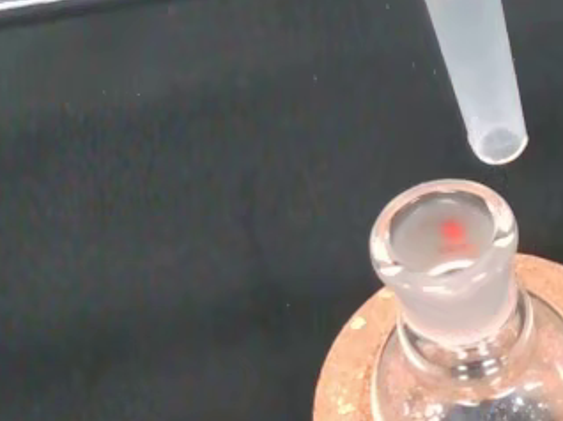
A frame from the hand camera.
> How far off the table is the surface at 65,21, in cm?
Its height is 0.0 centimetres.
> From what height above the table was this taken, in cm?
It's 25.3 centimetres up.
